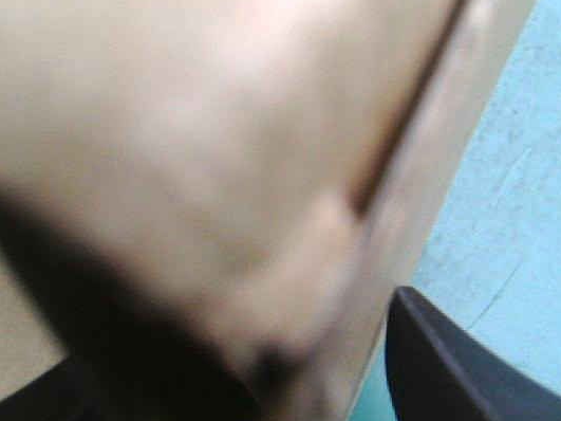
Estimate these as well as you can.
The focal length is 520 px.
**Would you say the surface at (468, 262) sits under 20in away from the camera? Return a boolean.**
True

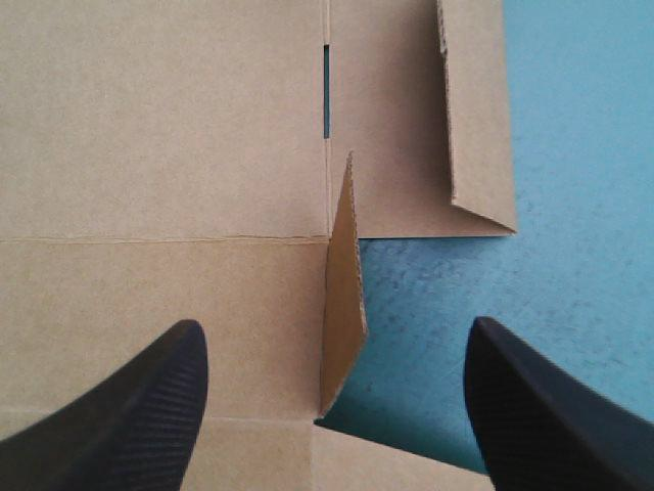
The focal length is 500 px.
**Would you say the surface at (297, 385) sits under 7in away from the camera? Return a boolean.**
False

